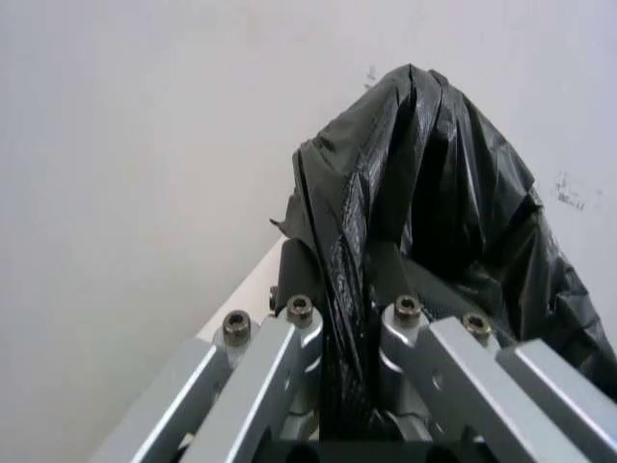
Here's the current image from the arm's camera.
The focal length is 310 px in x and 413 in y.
The depth of the spot at pixel <67, 399> is 38.1 cm.
The depth of the spot at pixel <28, 121> is 33.0 cm.
Of the two, the spot at pixel <156, 331> and the spot at pixel <533, 113>, the farther is the spot at pixel <533, 113>.
The image puts the spot at pixel <233, 260> at a depth of 44.3 cm.
The spot at pixel <346, 27> appears at a camera distance of 46.2 cm.
As the crow flies, the spot at pixel <156, 331> to the spot at pixel <346, 27> is 41.9 cm.
